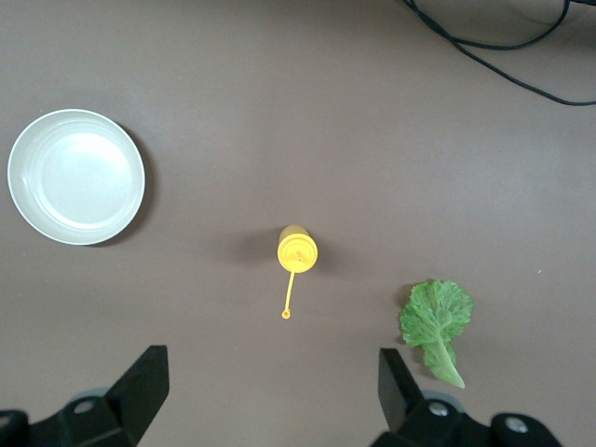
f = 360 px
Operator: Estimate depth: the green lettuce leaf at pixel <436, 322>.
Robot: 0.568 m
Operator: If I'm looking through this camera, how far away is the cream plate at pixel <77, 177>?
Robot: 0.547 m
Operator: what depth is the surface at <44, 268> at
Robot: 0.563 m
Operator: Going by depth from the camera, is the surface at <517, 36> the nearer one relative to the yellow squeeze bottle at pixel <296, 250>? Yes or no?
Robot: no
Operator: The surface at <541, 253> is how far from the camera?
Robot: 0.586 m
